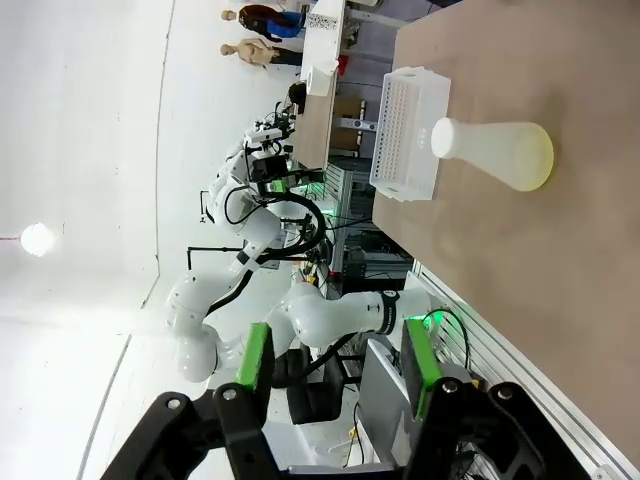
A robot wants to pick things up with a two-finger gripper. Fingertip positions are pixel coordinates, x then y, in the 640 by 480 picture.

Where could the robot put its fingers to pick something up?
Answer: [[461, 173], [463, 108]]

